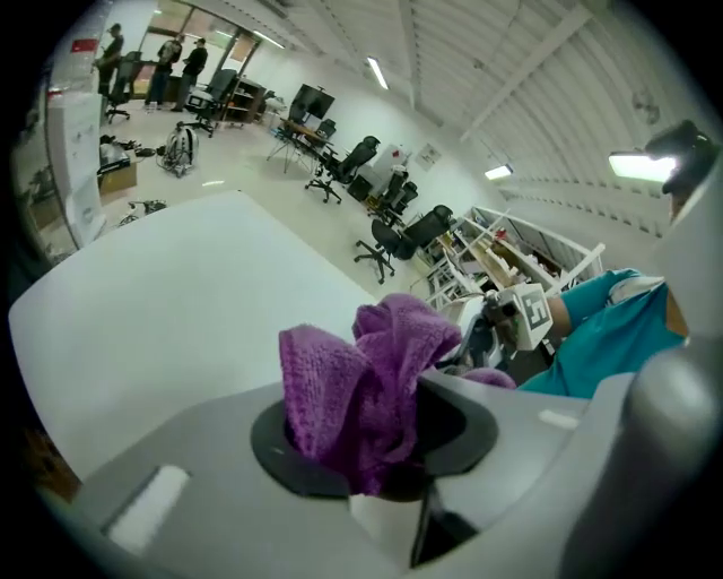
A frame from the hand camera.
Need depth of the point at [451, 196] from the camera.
roughly 3.907 meters
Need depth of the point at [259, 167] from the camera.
roughly 2.084 meters
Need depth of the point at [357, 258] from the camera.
roughly 2.116 meters
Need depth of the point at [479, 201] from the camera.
roughly 3.831 meters
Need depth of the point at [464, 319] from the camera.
roughly 0.188 meters
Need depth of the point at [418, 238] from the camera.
roughly 1.904 meters
